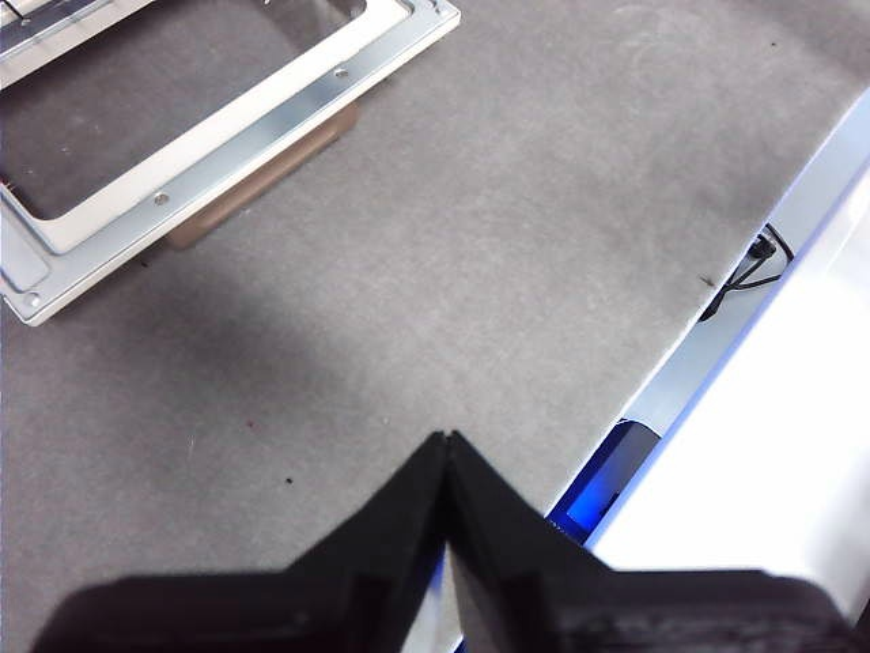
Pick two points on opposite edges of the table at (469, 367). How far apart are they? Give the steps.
True size ≈ 24.6 cm
Edge pixels: (317, 156), (560, 493)
Size in pixels = √((560 − 317)² + (493 − 156)²) = 415 px
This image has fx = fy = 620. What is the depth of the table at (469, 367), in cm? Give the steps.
Depth = focal length × true size ÷ size in pixels = 620 × 24.6 ÷ 415 = 36.8 cm
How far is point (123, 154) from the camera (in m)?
0.374
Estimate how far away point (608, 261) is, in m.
0.378
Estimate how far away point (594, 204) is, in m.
0.390
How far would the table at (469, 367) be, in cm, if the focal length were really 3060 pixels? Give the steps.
Depth = focal length × true size ÷ size in pixels = 3060 × 24.6 ÷ 415 = 181.4 cm
